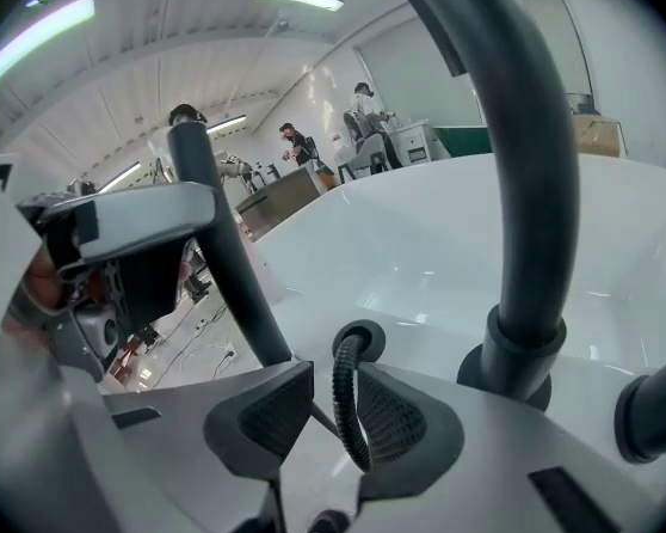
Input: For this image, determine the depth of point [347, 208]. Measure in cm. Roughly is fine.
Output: 83
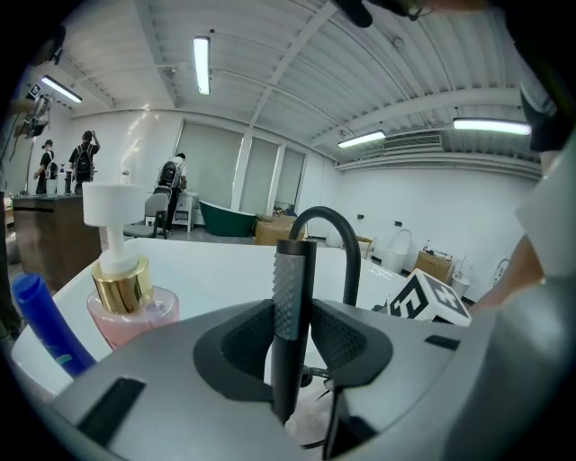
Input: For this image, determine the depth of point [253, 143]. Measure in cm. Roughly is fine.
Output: 310
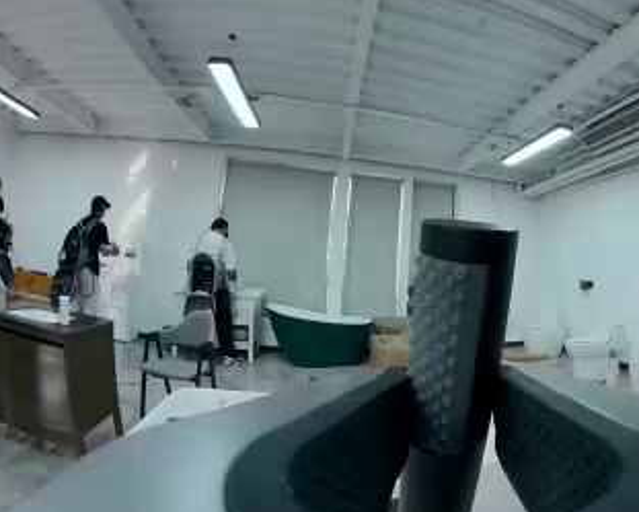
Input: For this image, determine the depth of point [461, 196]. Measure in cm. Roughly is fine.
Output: 424
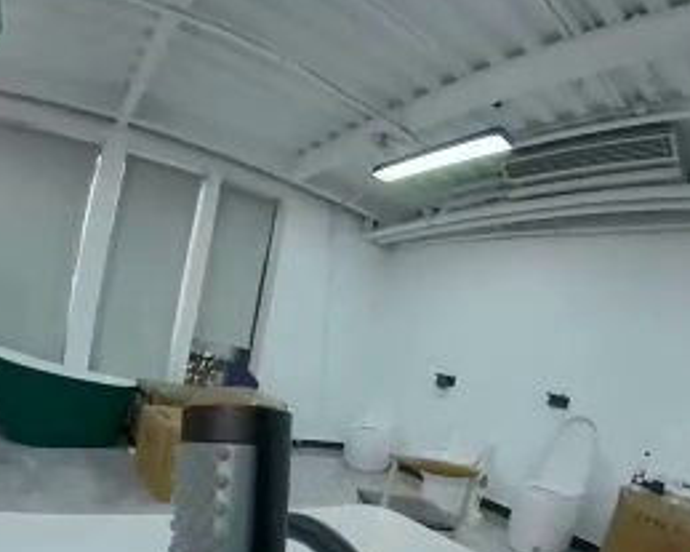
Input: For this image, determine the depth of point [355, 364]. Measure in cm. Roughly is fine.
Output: 462
